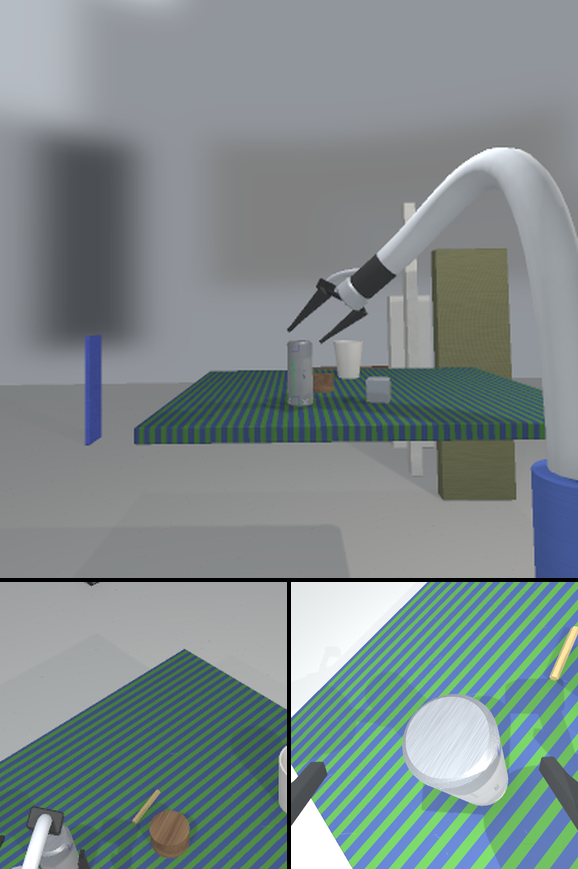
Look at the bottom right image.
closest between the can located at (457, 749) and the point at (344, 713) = the can located at (457, 749)
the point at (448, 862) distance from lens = 0.21 m
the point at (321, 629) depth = 1.78 m
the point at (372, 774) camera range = 0.28 m
